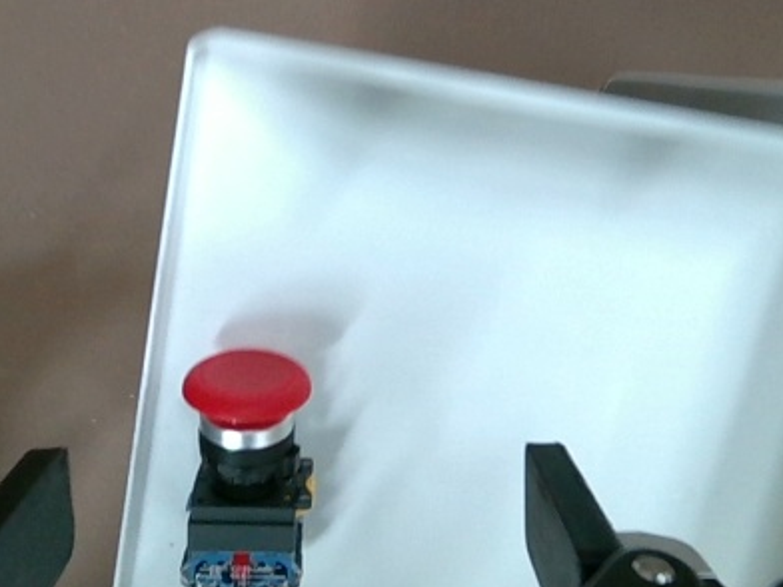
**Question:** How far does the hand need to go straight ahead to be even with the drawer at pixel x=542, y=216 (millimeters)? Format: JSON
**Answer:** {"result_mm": 91}

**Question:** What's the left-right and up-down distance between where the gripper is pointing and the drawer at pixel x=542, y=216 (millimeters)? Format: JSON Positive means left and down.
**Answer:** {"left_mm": -74, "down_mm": -37}

